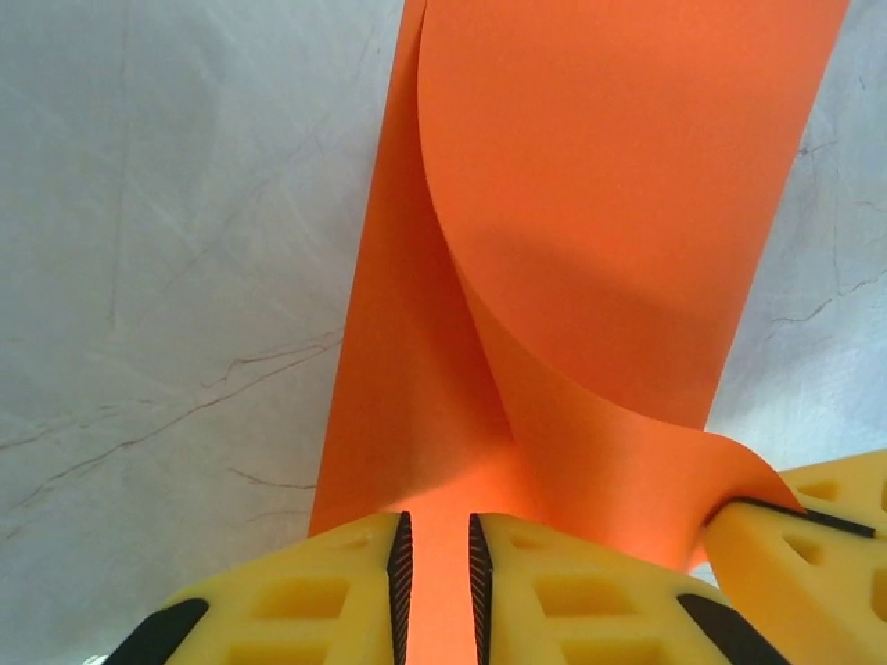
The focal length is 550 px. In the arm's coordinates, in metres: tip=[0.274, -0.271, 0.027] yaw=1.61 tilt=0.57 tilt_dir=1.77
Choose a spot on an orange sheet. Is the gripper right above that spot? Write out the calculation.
Orange sheet: pixel (584, 162)
Going straight down, the gripper lands at: (415, 513)
Gap right in the image ≈ 0.033 m
Gap up in the image ≈ 0.060 m
Image right, in the arm's axes = (cos(yaw), sin(yaw)) = (cos(1.61), sin(1.61)) = (-0.039, 0.999)
Image up, in the arm's axes = (-sin(yaw), cos(yaw)) = (-0.999, -0.039)
Move = gap right · image right + gap up · image up = 0.033 · (-0.039, 0.999) + 0.060 · (-0.999, -0.039) = (-0.061, 0.031) m
New position = tip + move = (0.274, -0.271) + (-0.061, 0.031) = (0.213, -0.240) m
Length of the move = √((-0.061)² + 0.031²) = 0.068 m
Lined up (within 0.02 m)? 0.068 ≥ 0.02, so no
